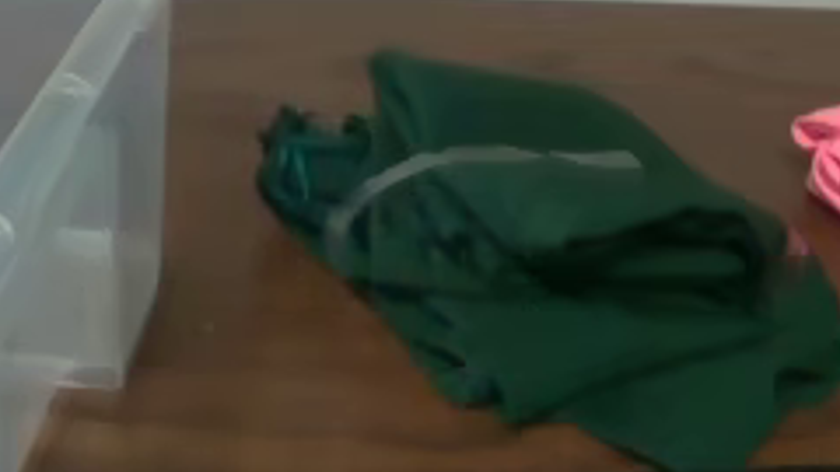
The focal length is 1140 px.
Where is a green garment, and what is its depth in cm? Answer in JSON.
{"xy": [600, 298], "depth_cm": 35.1}
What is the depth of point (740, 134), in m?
0.498
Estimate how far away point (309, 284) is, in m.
0.401
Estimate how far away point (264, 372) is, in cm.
36.1
